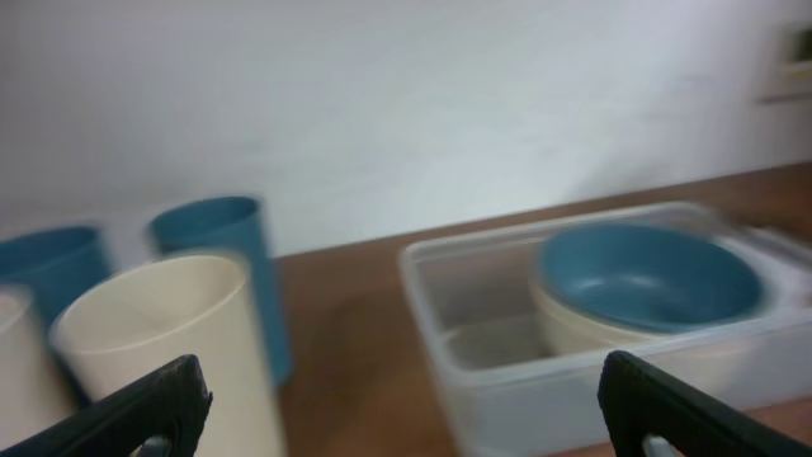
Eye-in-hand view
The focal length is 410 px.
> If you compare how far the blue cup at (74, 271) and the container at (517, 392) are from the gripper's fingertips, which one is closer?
container
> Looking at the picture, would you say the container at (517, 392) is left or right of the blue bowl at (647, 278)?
left
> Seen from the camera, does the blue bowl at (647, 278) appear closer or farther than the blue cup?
farther
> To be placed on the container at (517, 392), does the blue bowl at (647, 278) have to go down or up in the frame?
down
